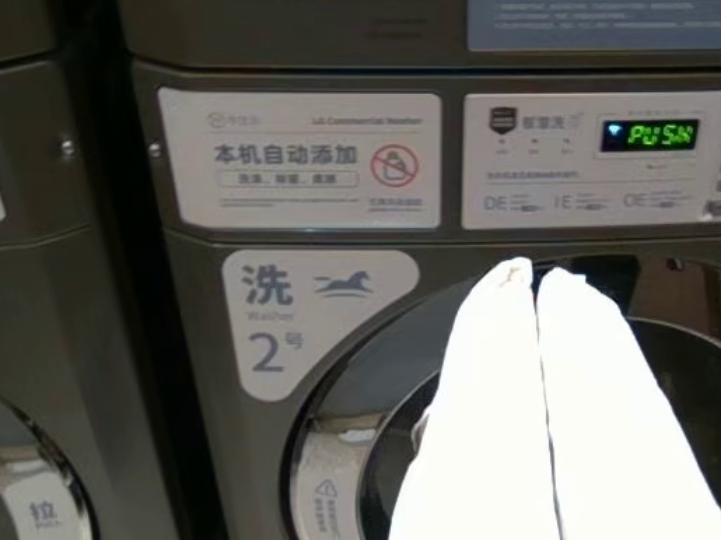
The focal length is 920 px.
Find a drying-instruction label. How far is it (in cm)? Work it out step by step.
Position in the image: (290, 162)
Edge pixels: (170, 158), (440, 163)
Size in pixels = √((440 - 170)² + (163 - 158)²) = 270 px
Physical size ≈ 18.9 cm
Distance from the camera = focal length · physical size / size in pixels = 920 · 18.9 / 270 = 64.4 cm
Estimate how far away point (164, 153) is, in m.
0.65
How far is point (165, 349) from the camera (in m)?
0.84
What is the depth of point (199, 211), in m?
0.67
